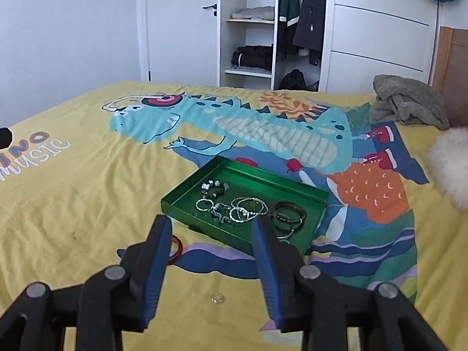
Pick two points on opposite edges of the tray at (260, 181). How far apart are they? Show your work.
Actual size ≈ 31.0 cm
Edges: (177, 185), (314, 232)
Size in pixels = sqrt((314 - 177)^2 + (232 - 185)^2) = 145 px
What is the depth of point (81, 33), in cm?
196.1
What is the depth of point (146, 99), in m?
1.227
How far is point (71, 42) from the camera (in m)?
1.892
